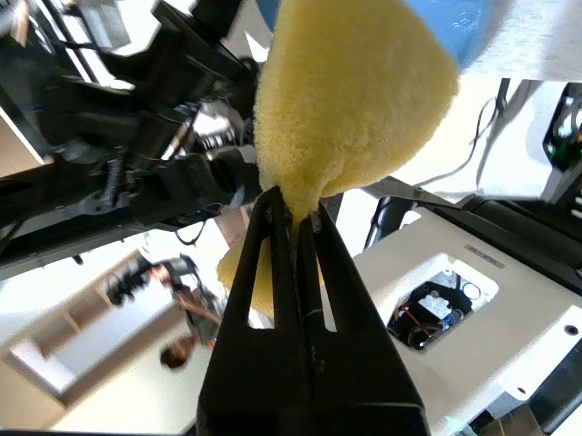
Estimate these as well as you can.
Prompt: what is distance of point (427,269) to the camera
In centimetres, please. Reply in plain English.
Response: 43.4 cm.

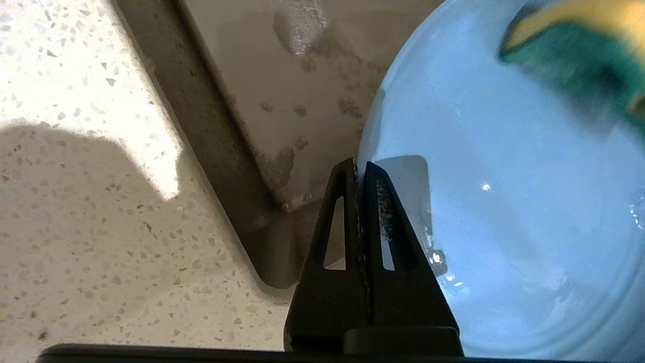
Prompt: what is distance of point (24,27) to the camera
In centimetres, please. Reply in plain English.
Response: 14.5 cm.

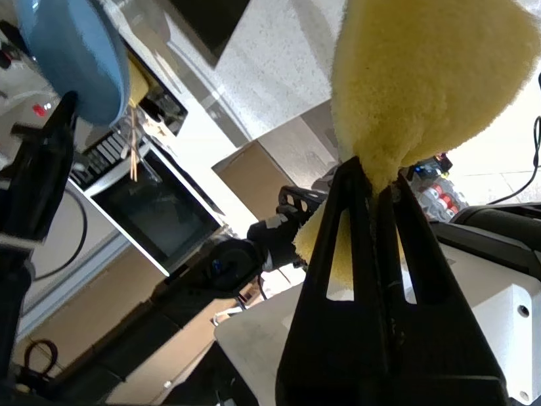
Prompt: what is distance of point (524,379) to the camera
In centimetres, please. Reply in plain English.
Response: 36.9 cm.

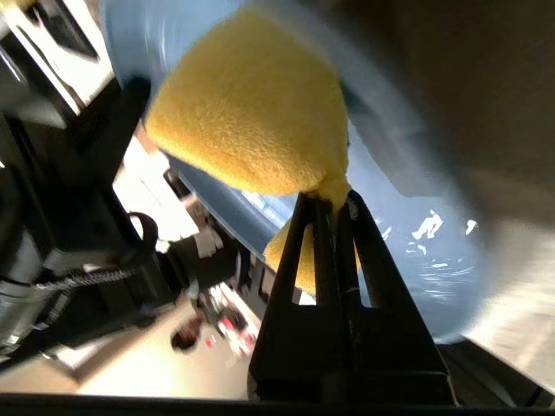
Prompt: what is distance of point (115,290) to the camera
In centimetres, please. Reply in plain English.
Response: 42.8 cm.

